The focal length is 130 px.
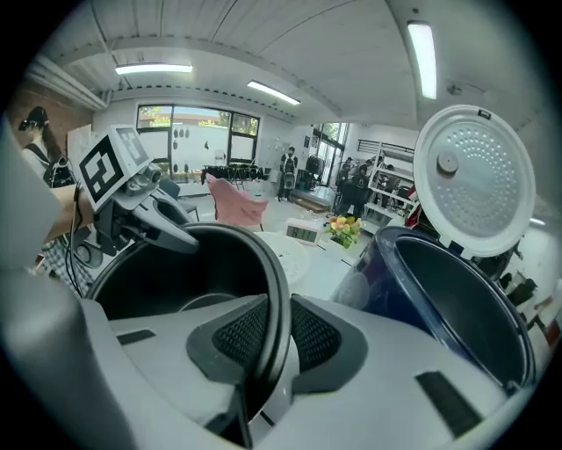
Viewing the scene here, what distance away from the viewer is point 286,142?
3.850 meters

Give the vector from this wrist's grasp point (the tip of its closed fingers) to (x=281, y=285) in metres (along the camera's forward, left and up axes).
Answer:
(0.001, -0.007, 0.005)

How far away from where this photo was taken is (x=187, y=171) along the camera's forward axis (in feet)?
10.249

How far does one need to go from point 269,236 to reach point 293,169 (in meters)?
3.911

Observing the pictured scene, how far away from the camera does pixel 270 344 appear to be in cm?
8.0

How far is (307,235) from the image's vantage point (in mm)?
471

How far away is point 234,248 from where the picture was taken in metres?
0.148

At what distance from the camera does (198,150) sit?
305.5cm

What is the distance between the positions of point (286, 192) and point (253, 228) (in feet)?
8.269

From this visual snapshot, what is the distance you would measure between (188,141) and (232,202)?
3.137 metres

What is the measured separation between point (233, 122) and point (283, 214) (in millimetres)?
3202

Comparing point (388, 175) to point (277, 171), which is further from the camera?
point (277, 171)

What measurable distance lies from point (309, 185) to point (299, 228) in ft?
17.306

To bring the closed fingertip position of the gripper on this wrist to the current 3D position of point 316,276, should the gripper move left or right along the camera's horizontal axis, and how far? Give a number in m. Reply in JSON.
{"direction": "right", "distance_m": 0.108}

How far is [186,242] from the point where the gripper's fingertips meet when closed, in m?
0.121

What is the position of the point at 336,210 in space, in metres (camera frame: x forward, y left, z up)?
(2.360, -1.044, 0.350)

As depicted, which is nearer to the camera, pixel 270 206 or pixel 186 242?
pixel 186 242

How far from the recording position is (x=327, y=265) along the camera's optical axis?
40.0 cm

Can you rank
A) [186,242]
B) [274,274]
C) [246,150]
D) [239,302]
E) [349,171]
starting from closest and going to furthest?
[239,302], [274,274], [186,242], [246,150], [349,171]

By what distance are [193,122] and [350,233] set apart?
4433mm

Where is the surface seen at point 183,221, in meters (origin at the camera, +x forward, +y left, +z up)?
(0.177, 0.151, 0.011)

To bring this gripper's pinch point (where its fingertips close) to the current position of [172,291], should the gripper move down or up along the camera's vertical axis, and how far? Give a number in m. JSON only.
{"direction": "down", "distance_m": 0.036}

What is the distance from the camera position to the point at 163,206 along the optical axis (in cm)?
15.5

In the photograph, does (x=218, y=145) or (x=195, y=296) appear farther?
(x=218, y=145)

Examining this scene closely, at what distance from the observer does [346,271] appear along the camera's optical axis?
0.383m

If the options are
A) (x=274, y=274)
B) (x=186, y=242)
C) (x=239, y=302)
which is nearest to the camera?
(x=239, y=302)

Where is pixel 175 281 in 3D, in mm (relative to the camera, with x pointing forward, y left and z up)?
(151, 150, -74)
